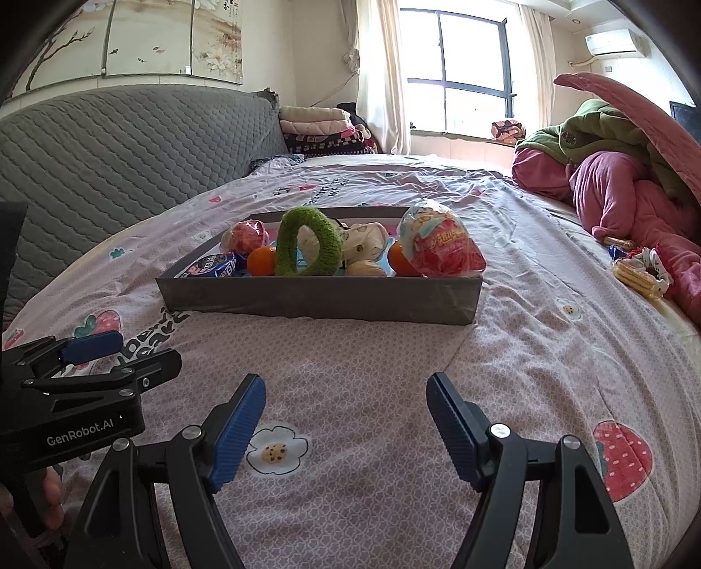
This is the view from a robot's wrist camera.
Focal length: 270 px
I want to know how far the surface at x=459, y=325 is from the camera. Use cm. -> Roughly 19.4 cm.
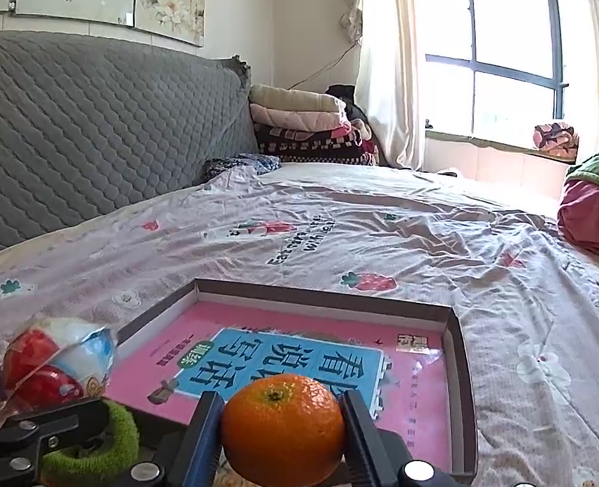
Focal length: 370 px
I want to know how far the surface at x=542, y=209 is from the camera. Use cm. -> Roughly 102.6 cm.
